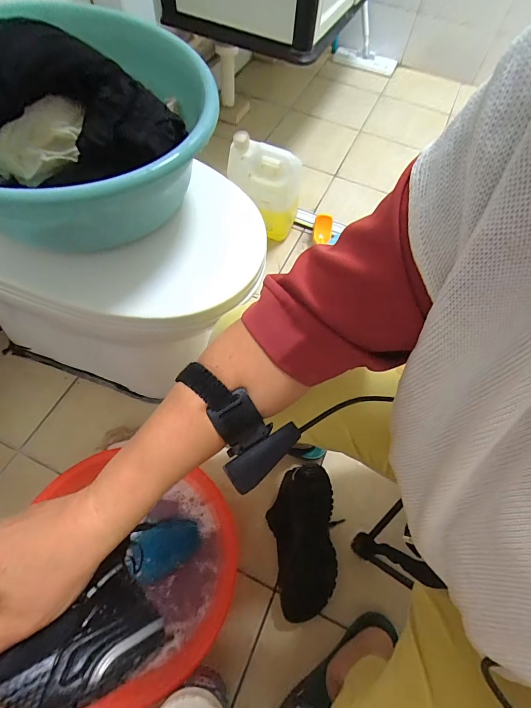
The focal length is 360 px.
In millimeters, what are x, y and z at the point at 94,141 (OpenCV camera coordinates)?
(-173, -215, 360)

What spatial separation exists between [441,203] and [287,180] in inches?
31.28

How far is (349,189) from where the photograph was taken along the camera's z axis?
4.063 ft

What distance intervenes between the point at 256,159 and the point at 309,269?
71.5 centimetres

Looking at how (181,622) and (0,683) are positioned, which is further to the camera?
(181,622)

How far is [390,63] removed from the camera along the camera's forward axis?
4.527 ft

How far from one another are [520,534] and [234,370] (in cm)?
21.0

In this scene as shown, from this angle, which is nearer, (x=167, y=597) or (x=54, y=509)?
(x=54, y=509)

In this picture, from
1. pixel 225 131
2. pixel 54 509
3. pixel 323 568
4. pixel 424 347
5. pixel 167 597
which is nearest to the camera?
pixel 424 347

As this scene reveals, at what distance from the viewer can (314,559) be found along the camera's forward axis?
2.260 ft

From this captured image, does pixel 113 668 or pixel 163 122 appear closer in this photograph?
pixel 113 668

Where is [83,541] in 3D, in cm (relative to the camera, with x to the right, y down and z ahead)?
(-11.8, 12.2, 23.1)

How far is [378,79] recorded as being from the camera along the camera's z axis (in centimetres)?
139.4

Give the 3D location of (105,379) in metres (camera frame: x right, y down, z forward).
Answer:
(-0.380, 0.061, 0.847)

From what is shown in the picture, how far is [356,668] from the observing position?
0.524m

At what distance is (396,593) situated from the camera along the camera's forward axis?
2.198ft

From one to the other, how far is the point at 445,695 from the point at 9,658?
0.341 m

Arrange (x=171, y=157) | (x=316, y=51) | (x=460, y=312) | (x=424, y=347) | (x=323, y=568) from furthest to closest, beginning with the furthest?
(x=316, y=51)
(x=323, y=568)
(x=171, y=157)
(x=424, y=347)
(x=460, y=312)

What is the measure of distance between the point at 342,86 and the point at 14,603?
1688mm

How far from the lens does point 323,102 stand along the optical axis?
1317mm

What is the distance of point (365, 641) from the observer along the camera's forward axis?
0.600 m

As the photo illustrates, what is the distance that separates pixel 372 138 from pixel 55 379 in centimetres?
132.0

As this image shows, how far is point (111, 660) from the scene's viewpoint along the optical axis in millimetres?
231
